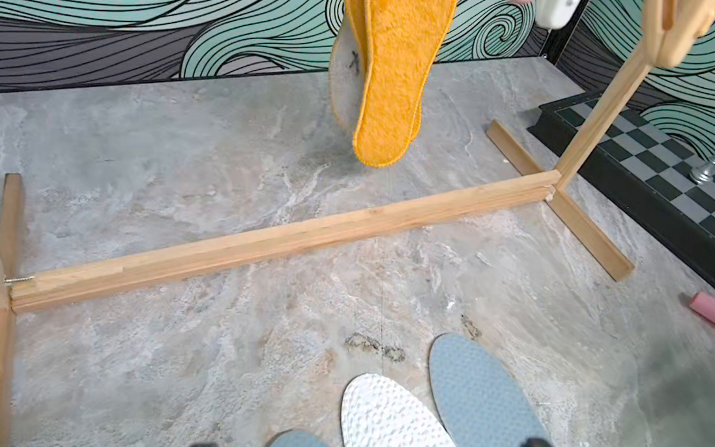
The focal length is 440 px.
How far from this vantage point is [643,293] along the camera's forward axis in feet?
1.669

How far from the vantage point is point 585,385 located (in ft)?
1.362

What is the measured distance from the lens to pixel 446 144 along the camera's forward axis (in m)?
0.628

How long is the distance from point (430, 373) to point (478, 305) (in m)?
0.097

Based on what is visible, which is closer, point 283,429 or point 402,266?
point 283,429

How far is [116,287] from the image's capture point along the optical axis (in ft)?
1.235

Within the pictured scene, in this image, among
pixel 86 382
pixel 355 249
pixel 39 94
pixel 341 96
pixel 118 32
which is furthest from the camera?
pixel 118 32

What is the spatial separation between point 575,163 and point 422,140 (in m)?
0.203

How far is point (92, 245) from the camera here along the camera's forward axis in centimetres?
41.1

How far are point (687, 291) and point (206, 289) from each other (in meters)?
0.552

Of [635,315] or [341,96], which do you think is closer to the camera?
[341,96]

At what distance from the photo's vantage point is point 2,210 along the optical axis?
0.394 metres

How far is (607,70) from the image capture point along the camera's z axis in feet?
2.815

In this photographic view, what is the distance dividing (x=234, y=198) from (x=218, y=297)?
0.395 ft

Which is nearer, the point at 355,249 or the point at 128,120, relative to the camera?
the point at 355,249

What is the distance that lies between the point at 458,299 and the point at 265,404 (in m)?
0.212

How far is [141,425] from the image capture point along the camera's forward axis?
32.3cm

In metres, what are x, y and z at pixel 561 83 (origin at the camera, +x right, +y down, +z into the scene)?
(0.396, -0.255, 0.833)

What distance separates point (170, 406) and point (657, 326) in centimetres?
49.6

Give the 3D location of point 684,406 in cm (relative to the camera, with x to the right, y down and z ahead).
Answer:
(31.6, 16.6, 42.0)

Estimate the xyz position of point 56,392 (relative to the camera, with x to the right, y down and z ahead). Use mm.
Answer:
(-220, 115, 327)

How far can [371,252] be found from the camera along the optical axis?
1.540ft

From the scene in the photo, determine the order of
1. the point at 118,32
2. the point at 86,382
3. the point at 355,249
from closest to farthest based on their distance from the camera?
the point at 86,382 → the point at 355,249 → the point at 118,32
